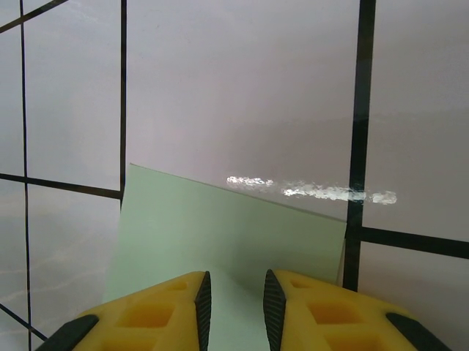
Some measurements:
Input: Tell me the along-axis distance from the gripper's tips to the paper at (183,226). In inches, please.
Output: 1.0 inches
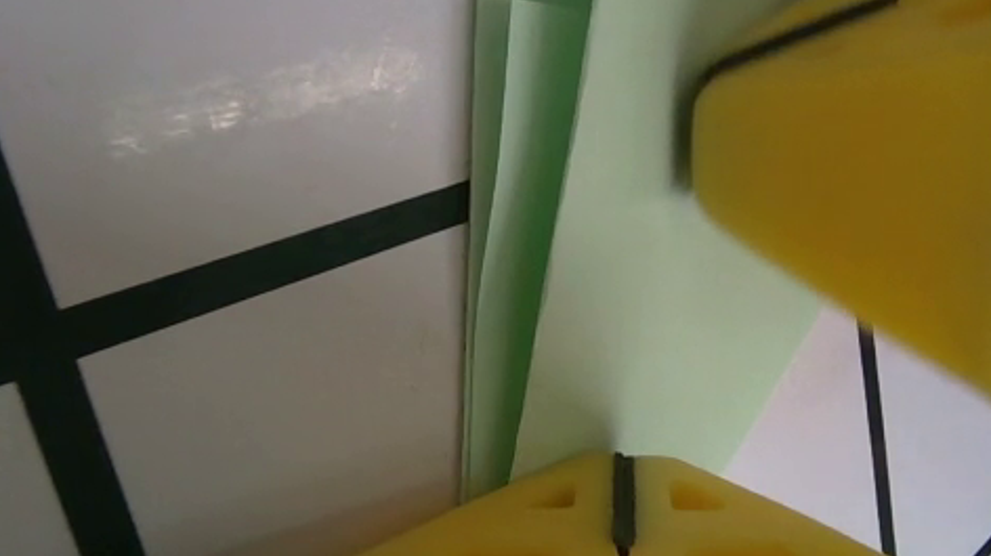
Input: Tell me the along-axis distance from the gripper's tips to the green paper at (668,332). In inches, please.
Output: 0.5 inches
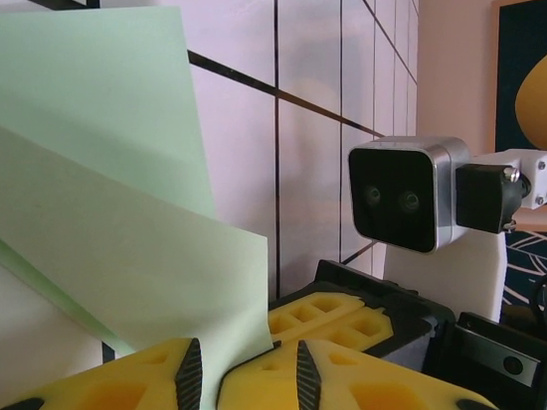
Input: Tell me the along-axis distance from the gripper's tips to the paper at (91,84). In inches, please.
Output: 1.1 inches
